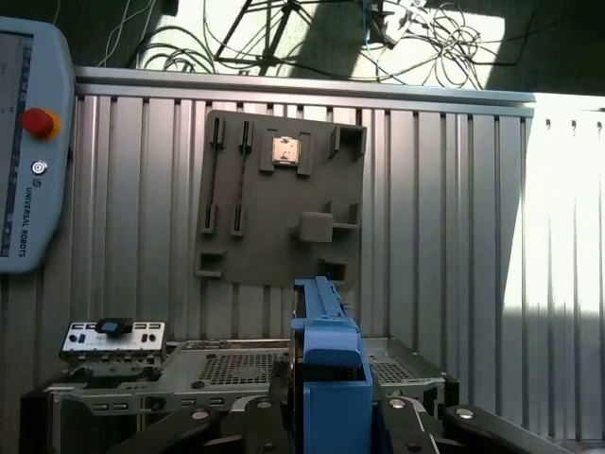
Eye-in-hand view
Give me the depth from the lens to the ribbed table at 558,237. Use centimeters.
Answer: About 53.0 centimeters.
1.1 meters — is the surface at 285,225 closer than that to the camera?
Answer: yes
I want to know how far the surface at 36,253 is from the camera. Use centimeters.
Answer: It's 42.5 centimeters away.
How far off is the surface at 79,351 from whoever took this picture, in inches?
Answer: 13.1 inches, roughly.
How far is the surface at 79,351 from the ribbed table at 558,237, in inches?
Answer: Around 23.9 inches.
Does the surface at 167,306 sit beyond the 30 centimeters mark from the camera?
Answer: yes
